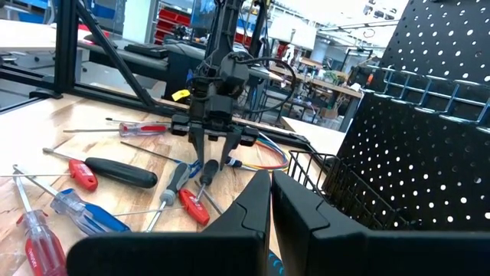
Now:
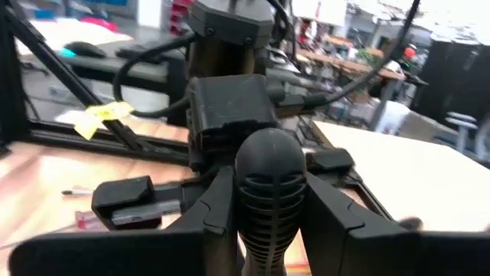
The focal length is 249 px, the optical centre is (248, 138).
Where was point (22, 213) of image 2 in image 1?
[84, 124]
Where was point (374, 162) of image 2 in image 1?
[324, 141]
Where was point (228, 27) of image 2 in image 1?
moved
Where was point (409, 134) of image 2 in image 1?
hidden
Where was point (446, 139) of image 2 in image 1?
hidden
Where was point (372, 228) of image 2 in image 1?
on the gripper
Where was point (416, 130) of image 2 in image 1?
hidden
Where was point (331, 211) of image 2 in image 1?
on the gripper
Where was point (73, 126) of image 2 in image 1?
[101, 88]
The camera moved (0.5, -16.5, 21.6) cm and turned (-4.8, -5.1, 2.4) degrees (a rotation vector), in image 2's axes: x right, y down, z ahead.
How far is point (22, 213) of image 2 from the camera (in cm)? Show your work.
Same point in image 1: (84, 124)
Lens distortion: small
Corrected for the turn = (84, 124) rotated by (4.8, 5.1, -2.4) degrees = (112, 110)
Parallax in y = 110 − 213 = -103 px
Pixels from centre = 110 − 138 = -28 px
Depth = (focal length × move down − pixels from centre × move ahead) ÷ parallax = (249 × (-16.5) − (-28) × 21.6) ÷ (-103) = (-4108.5 − (-604.8)) ÷ (-103) = -3503.7 ÷ (-103) = 34.0 cm
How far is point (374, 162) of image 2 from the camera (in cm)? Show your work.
Same point in image 1: (324, 141)
Lens distortion: small
Corrected for the turn = (324, 141) rotated by (4.8, 5.1, -2.4) degrees = (349, 116)
Parallax in y = 116 − 162 = -46 px
Pixels from centre = 116 − 138 = -22 px
Depth = (focal length × move down − pixels from centre × move ahead) ÷ parallax = (249 × (-16.5) − (-22) × 21.6) ÷ (-46) = (-4108.5 − (-475.2)) ÷ (-46) = -3633.3 ÷ (-46) = 79.0 cm
